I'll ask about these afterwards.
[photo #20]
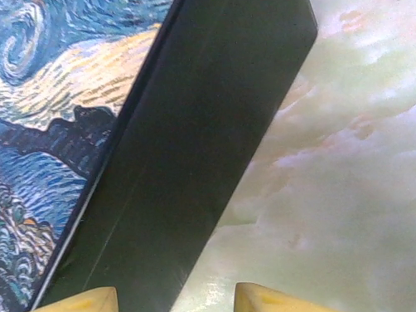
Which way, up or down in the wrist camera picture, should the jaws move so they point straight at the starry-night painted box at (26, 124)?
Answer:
Up.
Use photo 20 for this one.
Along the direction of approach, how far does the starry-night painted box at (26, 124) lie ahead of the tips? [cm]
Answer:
4.2 cm.
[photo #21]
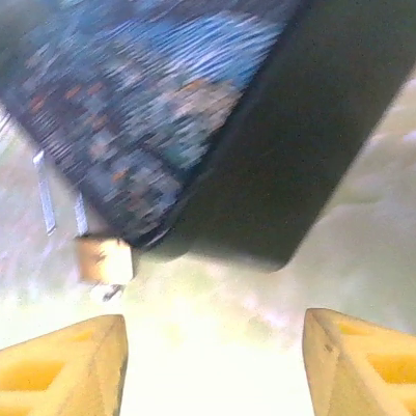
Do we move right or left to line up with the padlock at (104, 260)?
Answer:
Left.
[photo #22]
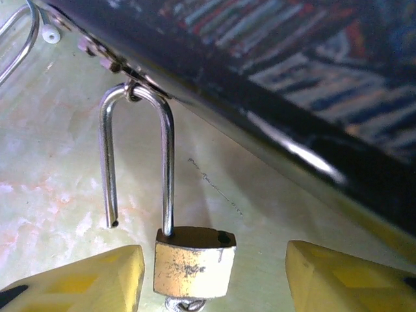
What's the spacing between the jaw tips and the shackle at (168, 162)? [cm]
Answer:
3.8 cm.
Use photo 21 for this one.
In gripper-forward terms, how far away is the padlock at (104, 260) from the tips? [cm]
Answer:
11.1 cm.
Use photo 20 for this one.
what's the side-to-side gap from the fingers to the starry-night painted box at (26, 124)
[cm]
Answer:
5.3 cm to the left.
